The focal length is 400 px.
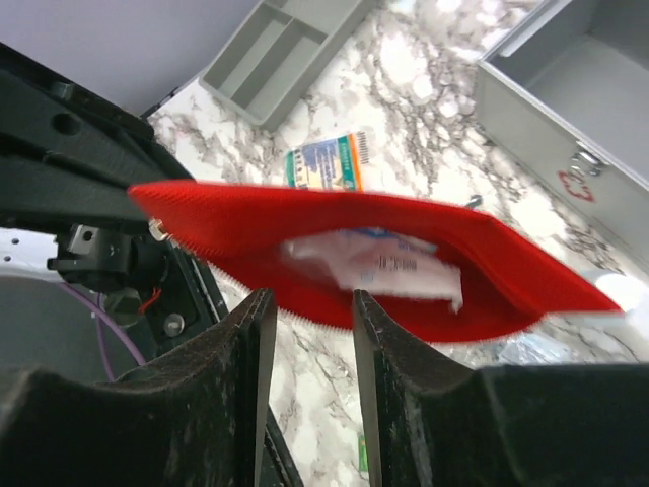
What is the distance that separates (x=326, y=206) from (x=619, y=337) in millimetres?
364

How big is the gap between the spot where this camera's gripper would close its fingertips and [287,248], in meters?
0.021

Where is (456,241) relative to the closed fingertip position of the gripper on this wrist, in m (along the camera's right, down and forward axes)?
(0.057, -0.021, 0.008)

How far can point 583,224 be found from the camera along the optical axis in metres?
0.392

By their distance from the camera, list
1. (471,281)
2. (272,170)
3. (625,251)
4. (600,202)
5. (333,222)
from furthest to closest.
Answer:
1. (272,170)
2. (625,251)
3. (600,202)
4. (471,281)
5. (333,222)

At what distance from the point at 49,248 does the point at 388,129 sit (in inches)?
15.64

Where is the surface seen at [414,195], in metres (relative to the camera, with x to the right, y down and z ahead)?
(0.099, -0.059, 0.456)

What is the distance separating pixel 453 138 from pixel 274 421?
38.3 centimetres

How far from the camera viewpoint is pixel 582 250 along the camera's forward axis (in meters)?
0.387

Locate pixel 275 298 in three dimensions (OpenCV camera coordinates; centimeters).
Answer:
(-2.0, 2.0, 15.1)

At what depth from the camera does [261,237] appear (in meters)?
0.135

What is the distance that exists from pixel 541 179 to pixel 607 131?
0.275 feet

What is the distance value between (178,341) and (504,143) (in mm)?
453

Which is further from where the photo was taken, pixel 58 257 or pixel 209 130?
pixel 209 130

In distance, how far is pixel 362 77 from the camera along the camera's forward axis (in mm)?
514

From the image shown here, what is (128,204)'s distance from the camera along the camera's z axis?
6.46 inches

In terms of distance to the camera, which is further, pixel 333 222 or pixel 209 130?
pixel 209 130

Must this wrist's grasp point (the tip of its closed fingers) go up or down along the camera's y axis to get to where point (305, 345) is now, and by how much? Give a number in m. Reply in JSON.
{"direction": "down", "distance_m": 0.095}

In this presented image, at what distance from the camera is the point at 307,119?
20.77 inches

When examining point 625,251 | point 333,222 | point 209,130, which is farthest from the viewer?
point 209,130

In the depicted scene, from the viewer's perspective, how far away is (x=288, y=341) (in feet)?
1.531

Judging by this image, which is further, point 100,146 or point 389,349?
point 100,146

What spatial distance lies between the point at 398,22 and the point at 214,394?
556 mm

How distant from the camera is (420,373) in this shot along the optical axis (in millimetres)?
70

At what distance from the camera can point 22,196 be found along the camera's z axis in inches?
5.80

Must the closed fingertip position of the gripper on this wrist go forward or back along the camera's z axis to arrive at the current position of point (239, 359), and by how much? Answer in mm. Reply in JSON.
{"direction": "back", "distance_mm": 52}

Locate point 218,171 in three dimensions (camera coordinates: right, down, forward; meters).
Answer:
(-0.153, -0.104, 0.558)
